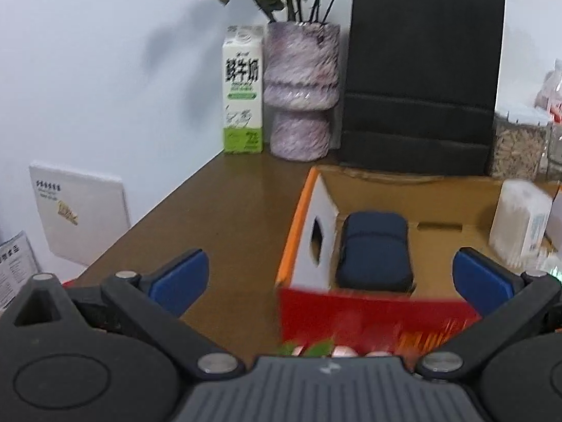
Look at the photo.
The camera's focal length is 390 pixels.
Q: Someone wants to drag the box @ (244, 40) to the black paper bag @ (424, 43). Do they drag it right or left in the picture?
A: right
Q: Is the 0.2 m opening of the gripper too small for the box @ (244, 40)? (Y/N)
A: N
